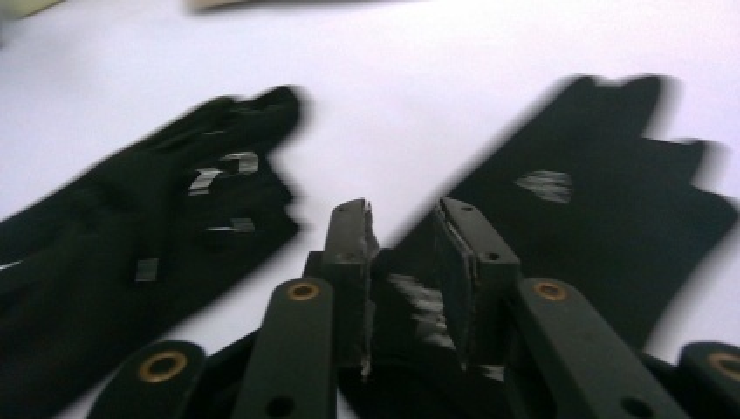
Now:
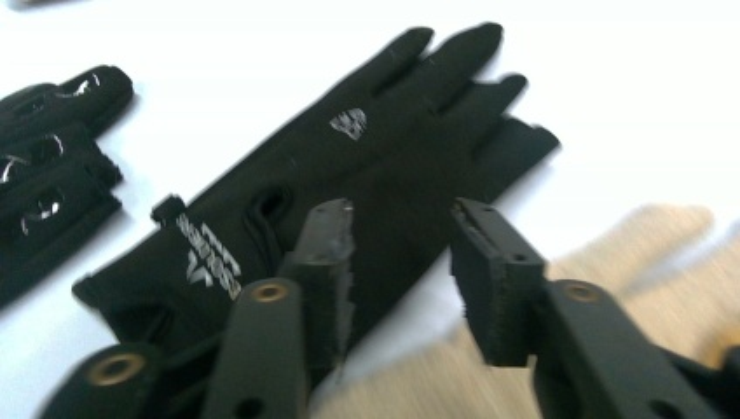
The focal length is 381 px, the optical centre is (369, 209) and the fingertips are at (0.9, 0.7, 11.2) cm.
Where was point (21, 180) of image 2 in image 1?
[220, 193]
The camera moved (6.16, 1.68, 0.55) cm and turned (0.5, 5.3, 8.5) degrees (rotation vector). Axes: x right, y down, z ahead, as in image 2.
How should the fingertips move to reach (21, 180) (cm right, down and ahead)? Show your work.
In image 1: (220, 193)
Lens distortion: small
Corrected for the turn = (220, 193) rotated by (-0.5, -5.3, -8.5) degrees = (177, 222)
Parallax in x = 177 - 21 = 156 px
Pixels from centre = 177 - 369 = -192 px
Depth = (focal length × move right - pixels from centre × move ahead) / parallax = (381 × 6.16 - (-192) × 0.55) / 156 = (2346.96 - (-105.6)) / 156 = 2452.56 / 156 = 15.7 cm
Right of the camera ≈ -14.5 cm
Down from the camera ≈ -1.2 cm
Offset = (right, down, depth) - fingertips = (-14.5, -1.2, 15.7) - (0.9, 0.7, 11.2) = (-15.4, -1.9, 4.5) cm
If I closed now, would that point be between the fingertips? no
